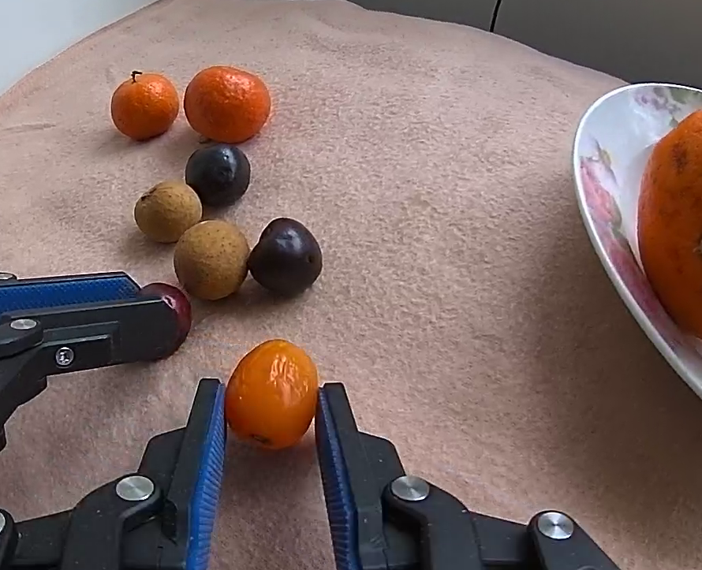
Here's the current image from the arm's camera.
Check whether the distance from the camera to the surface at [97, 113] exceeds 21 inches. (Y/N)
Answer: N
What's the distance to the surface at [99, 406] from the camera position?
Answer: About 5.4 inches
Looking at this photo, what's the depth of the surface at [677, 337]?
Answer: About 4.7 inches
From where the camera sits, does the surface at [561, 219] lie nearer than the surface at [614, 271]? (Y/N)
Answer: N
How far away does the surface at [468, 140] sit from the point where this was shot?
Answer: About 8.1 inches
